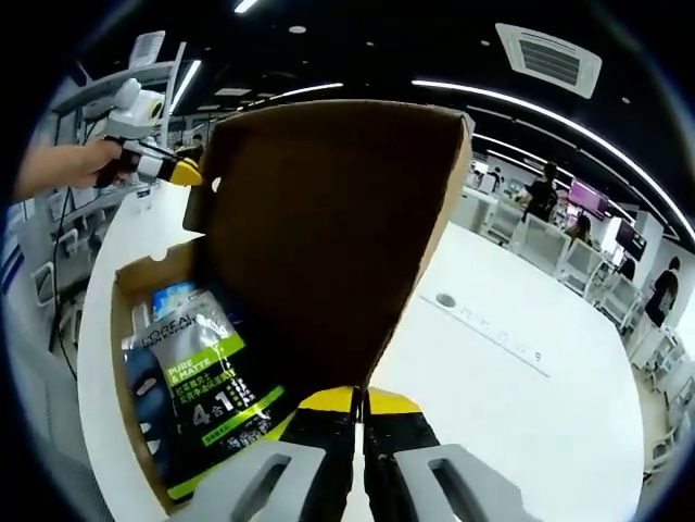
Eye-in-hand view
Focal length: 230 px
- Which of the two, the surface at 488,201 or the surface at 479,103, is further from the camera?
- the surface at 479,103
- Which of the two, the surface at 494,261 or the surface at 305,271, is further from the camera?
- the surface at 494,261
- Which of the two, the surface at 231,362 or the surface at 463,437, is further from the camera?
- the surface at 463,437
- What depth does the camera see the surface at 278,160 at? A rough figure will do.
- 166 millimeters
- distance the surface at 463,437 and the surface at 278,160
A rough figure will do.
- 325 millimeters
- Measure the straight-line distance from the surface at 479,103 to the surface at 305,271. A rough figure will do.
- 5437 millimeters
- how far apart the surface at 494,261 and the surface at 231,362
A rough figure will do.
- 725 millimeters
